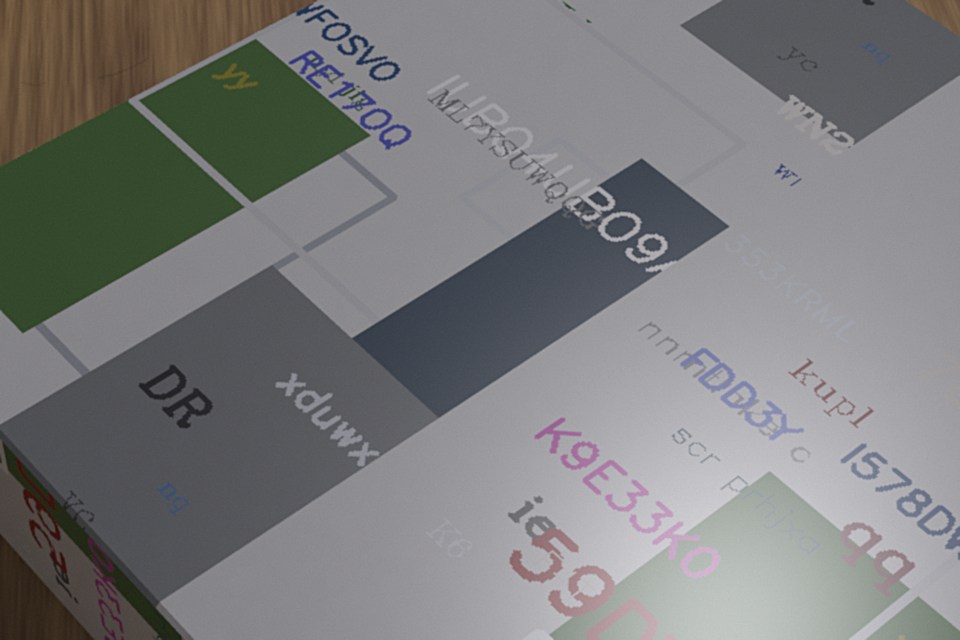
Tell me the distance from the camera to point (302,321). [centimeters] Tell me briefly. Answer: 35.9 cm from the camera.
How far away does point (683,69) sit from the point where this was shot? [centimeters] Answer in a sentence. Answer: The camera is 40.4 cm from point (683,69).
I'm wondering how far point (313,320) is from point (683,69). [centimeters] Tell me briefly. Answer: approx 9.3 cm
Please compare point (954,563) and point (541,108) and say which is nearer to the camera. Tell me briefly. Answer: Point (954,563), by the look of it.
